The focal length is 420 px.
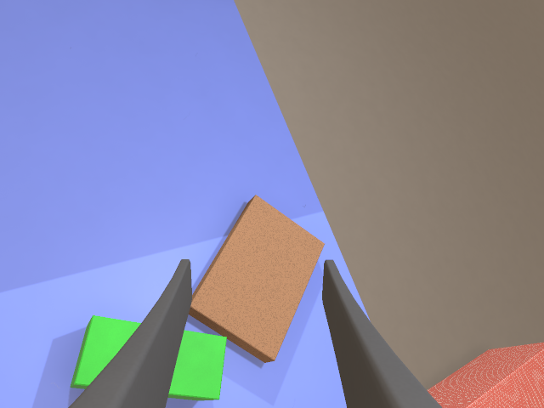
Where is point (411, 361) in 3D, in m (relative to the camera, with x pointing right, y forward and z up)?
(0.509, 1.543, -0.574)

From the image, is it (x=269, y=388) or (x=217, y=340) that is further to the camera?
(x=269, y=388)

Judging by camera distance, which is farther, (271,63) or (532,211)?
(532,211)

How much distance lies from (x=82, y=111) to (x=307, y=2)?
190.0 cm

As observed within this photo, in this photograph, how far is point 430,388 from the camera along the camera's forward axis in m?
1.534

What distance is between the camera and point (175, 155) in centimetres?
53.3

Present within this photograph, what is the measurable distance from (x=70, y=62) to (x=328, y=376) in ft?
1.617

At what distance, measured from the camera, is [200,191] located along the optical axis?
528 millimetres

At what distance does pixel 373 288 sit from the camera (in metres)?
1.598

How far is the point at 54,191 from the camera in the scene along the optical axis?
0.450 m

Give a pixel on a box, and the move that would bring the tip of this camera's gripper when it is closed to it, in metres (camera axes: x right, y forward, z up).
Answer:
(257, 280), offset (-0.012, 0.329, -0.059)

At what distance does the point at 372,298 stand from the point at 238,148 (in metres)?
1.164

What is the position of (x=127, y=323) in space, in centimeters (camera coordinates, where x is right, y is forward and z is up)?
(-12.6, 37.1, -10.5)

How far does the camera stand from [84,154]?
481 mm

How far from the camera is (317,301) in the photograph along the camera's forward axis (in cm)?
54.0

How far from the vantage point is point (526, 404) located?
1.328 metres

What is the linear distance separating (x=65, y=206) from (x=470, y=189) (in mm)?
2059

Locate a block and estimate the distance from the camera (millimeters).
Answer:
(189,367), 379 millimeters

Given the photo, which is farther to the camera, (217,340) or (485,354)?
(485,354)
